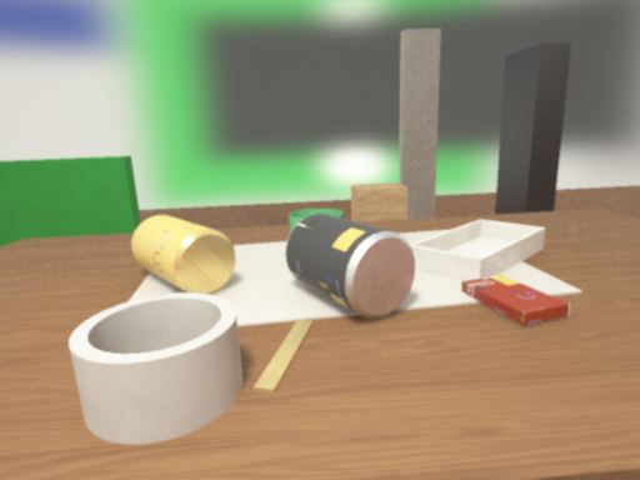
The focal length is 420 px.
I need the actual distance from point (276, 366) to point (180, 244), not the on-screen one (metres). 0.17
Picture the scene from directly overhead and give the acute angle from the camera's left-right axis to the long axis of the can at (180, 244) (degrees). 48
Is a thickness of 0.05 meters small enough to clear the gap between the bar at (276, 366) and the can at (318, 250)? No.
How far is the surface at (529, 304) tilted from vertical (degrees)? 89
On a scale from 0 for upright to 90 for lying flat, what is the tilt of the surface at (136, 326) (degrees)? 0
